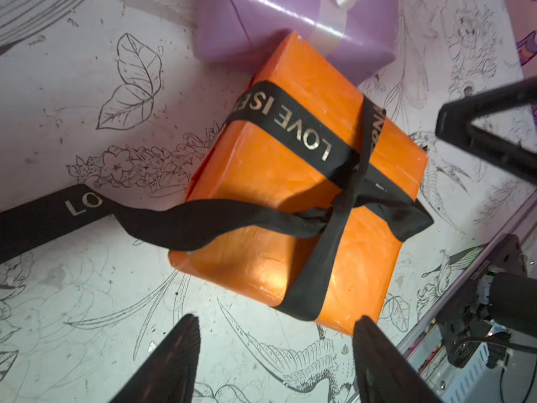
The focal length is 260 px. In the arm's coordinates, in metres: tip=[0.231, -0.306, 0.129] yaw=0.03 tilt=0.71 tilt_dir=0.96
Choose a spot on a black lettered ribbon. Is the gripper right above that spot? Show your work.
Black lettered ribbon: pixel (282, 122)
Spot straight below the gripper: (242, 295)
Offset right in the image ≈ 0.021 m
Offset up in the image ≈ 0.084 m
Image right, in the arm's axes = (cos(yaw), sin(yaw)) = (cos(0.03), sin(0.03)) = (1.000, 0.030)
Image up, in the arm's axes = (-sin(yaw), cos(yaw)) = (-0.030, 1.000)
Move = offset right · image right + offset up · image up = 0.021 · (1.000, 0.030) + 0.084 · (-0.030, 1.000) = (0.018, 0.085) m
Goal = tip + move = (0.231, -0.306) + (0.018, 0.085) = (0.249, -0.221) m
Length of the move = √(0.018² + 0.085²) = 0.087 m
Lined up (within 0.02 m)? 0.087 ≥ 0.02, so no
